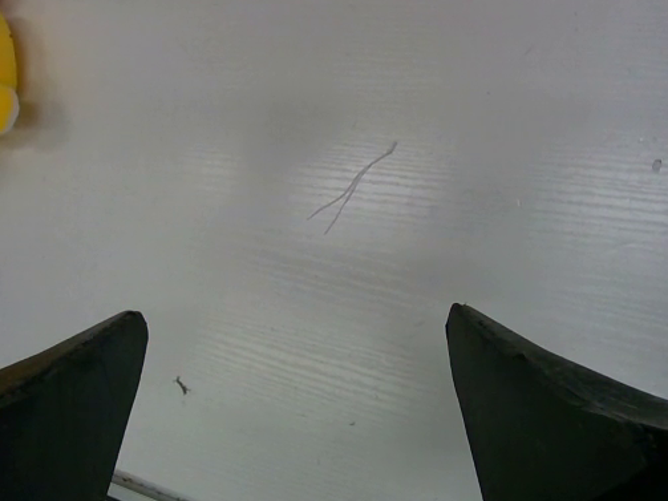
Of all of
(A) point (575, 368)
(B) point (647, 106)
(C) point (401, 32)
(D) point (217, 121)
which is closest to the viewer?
(A) point (575, 368)

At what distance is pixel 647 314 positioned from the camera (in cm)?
24.9

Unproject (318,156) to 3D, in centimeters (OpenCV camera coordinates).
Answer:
(-0.9, -5.4, 30.3)

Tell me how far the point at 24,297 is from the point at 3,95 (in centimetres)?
14.4

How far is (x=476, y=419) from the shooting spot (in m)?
0.12

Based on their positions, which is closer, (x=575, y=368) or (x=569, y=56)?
(x=575, y=368)

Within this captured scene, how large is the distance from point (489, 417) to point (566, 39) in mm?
218

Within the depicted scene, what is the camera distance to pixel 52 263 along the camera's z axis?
36.9 cm

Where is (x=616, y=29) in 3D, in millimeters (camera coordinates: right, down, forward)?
(135, -106, 254)

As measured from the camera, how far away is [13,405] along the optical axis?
0.08 metres

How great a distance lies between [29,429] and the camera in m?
0.09

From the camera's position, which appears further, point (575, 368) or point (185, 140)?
point (185, 140)

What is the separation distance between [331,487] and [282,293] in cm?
11.5

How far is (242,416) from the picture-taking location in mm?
319

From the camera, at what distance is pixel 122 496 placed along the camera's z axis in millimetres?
353

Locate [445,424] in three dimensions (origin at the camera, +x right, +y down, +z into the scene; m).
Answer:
(0.059, 0.092, 0.279)

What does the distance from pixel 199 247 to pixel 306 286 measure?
76 mm

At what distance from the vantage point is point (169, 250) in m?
0.34

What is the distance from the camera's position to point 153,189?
0.34 meters

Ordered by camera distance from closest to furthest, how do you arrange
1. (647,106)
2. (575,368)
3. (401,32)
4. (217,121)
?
(575,368) < (647,106) < (401,32) < (217,121)

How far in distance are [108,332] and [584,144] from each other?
233 mm

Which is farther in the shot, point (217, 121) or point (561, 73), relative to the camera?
point (217, 121)

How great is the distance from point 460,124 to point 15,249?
0.33 metres
